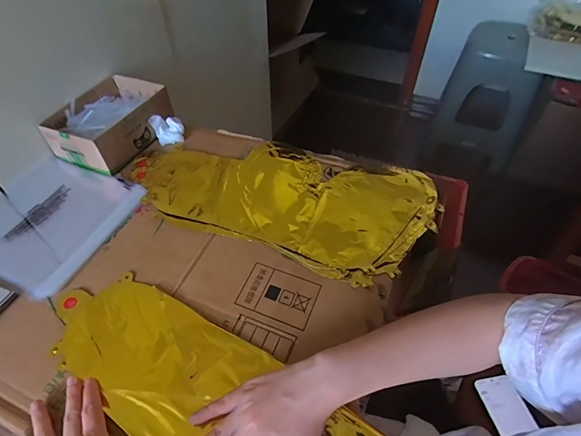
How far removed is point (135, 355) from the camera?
38.6cm

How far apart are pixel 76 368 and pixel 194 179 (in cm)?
31.3

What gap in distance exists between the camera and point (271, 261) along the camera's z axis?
1.557 ft

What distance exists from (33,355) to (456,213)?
0.89 meters

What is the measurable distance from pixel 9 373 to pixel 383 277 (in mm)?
446

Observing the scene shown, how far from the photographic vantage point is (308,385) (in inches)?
12.61

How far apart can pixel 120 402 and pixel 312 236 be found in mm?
302

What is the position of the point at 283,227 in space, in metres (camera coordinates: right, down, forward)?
(-0.010, 0.014, 0.510)

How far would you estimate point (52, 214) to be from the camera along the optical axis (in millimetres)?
528

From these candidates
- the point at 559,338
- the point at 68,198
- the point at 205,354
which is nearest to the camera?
the point at 559,338

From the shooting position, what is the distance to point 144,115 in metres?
0.63

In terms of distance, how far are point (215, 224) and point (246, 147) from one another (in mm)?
192

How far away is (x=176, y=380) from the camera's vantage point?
36.9cm

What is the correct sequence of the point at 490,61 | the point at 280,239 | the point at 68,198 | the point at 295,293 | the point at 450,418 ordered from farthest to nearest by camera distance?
the point at 490,61 > the point at 450,418 > the point at 68,198 > the point at 280,239 > the point at 295,293

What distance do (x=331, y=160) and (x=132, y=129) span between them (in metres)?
0.34

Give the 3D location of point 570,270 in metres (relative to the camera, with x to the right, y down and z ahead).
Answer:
(0.625, 0.120, 0.837)

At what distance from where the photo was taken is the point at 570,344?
0.29m

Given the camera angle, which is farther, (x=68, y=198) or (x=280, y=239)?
(x=68, y=198)

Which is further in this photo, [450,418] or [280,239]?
[450,418]

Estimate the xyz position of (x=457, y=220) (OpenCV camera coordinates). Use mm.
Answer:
(412, 8, 913)

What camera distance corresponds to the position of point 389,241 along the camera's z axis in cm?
50.4

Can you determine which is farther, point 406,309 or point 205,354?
point 406,309

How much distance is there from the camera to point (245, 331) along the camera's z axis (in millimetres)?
410
